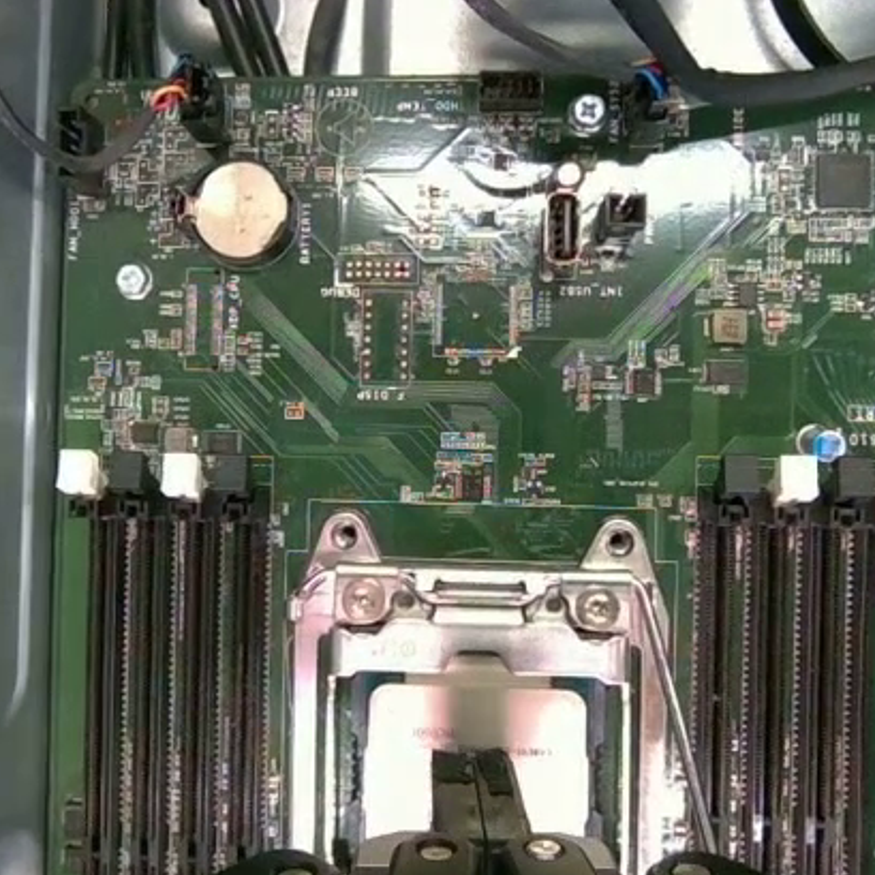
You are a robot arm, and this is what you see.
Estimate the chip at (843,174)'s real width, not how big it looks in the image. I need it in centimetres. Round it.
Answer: 1 cm
